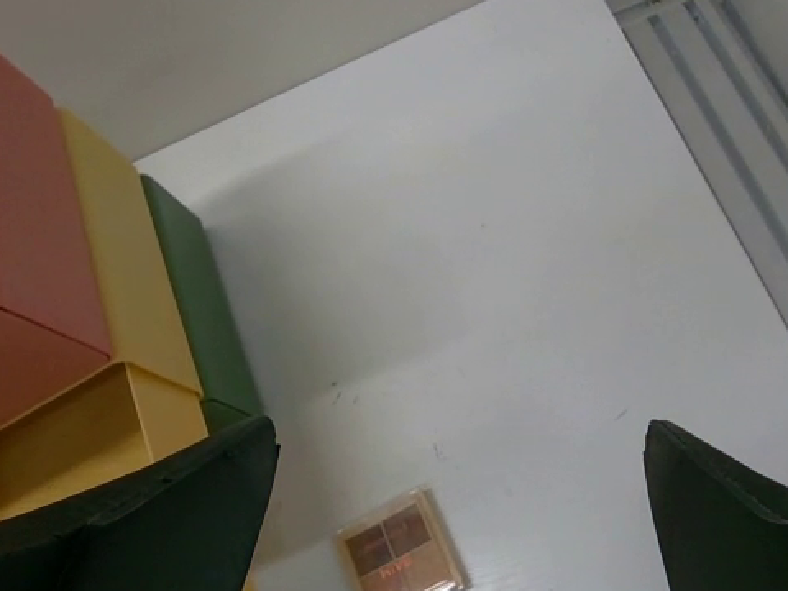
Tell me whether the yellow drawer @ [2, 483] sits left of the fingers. yes
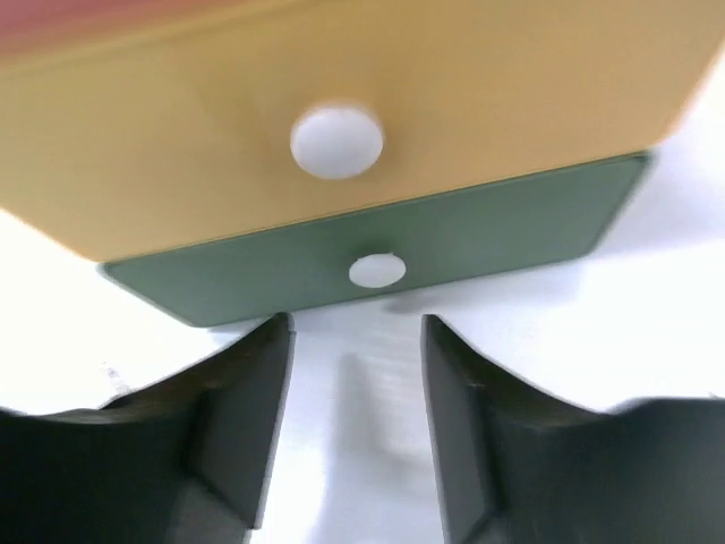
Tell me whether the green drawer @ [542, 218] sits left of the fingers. no
